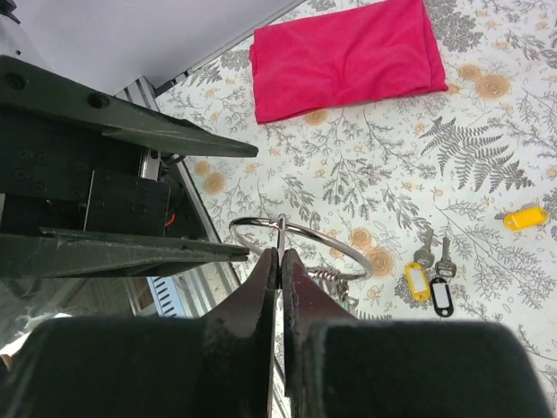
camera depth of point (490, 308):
16.1 inches.
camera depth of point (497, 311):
16.0 inches.
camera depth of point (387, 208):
19.2 inches.
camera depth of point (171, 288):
21.1 inches.
